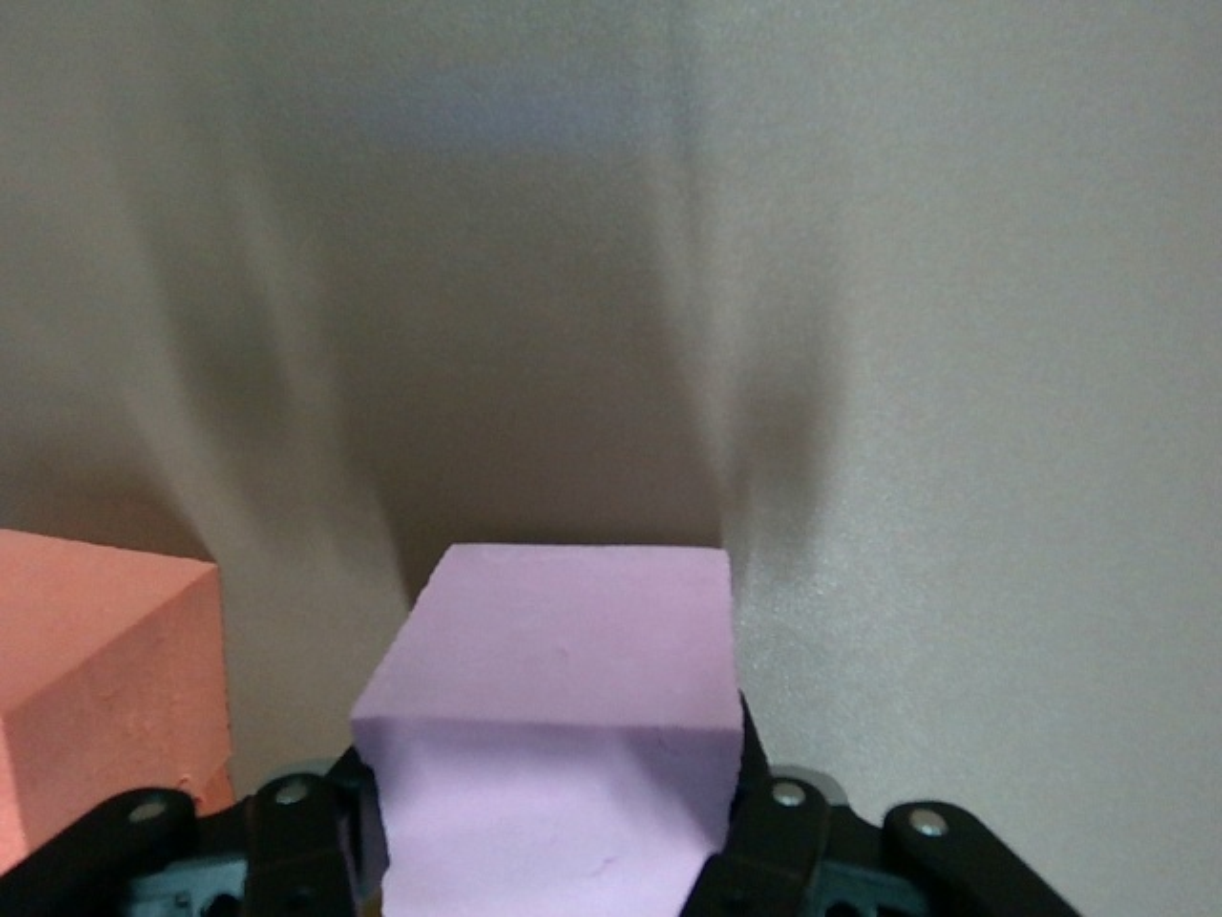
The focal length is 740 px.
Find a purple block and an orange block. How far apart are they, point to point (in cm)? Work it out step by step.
Purple block: at (548, 715), depth ≈ 11.6 cm
Orange block: at (111, 658), depth ≈ 15.2 cm
Gap across the image ≈ 9.4 cm
Depth gap = 15.2 - 11.6 = 3.6 cm
Straight-line distance = √(gap across the image² + depth gap²) = √(9.4² + 3.6²) = 10.1 cm
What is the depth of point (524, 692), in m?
0.121
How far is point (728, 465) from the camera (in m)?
0.164
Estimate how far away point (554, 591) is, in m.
0.151
